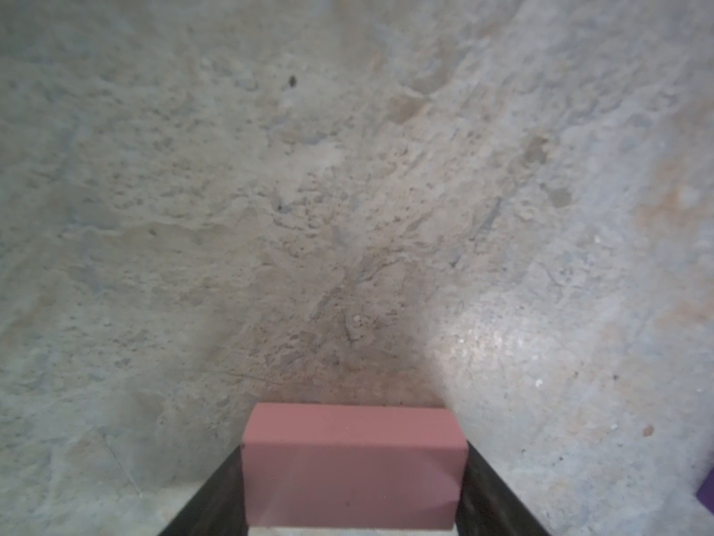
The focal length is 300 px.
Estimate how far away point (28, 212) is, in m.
0.07
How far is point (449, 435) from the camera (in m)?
0.08
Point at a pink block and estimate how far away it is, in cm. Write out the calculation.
Position in the image: (339, 466)
Endpoints: (242, 464), (463, 469)
Apparent size = √((463 − 242)² + (469 − 464)²) = 221 px
Actual size ≈ 5.8 cm
Distance = focal length × actual size / apparent size = 300 × 5.8 / 221 = 7.9 cm
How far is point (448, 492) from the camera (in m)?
0.08
